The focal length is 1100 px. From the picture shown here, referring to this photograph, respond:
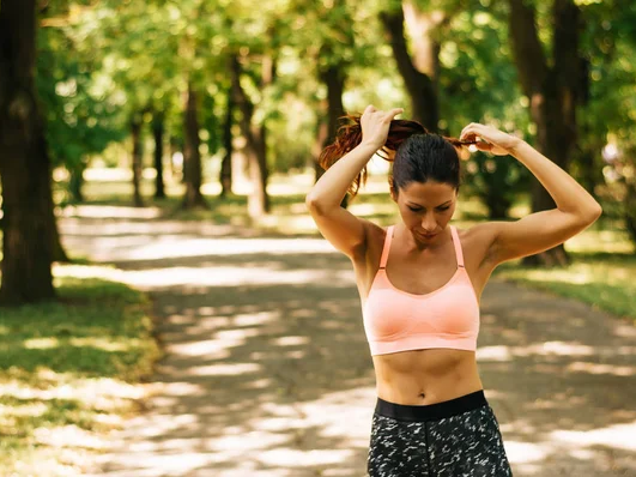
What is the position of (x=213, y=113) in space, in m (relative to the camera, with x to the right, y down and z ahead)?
(-4.96, -5.96, 52.40)

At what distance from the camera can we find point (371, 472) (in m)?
3.52

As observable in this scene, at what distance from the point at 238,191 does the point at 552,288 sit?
42.3 m

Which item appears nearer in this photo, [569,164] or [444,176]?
[444,176]

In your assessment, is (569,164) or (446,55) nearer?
(569,164)

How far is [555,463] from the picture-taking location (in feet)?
23.4

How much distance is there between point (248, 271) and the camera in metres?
19.6

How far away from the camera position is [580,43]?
20.0 metres

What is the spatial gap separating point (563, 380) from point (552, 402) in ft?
3.12

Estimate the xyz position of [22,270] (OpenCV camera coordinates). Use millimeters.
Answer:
(-3907, 419, 14499)

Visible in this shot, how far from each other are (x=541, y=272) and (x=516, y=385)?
29.9 ft

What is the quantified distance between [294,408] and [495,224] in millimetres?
5436

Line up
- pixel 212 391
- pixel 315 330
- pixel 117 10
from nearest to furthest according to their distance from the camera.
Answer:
1. pixel 212 391
2. pixel 315 330
3. pixel 117 10

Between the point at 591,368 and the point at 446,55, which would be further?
the point at 446,55

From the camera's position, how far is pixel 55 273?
1845 centimetres

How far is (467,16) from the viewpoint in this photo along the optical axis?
28.1 metres

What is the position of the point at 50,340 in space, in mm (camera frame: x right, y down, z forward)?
(-2847, 1092, 11709)

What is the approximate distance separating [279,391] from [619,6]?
23.6 ft

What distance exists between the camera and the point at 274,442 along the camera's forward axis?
25.4ft

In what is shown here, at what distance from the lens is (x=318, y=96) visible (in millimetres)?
35410

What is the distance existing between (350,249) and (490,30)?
27040 mm

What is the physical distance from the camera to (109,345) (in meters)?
11.5

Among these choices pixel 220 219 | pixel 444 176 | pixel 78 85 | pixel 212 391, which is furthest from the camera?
pixel 220 219
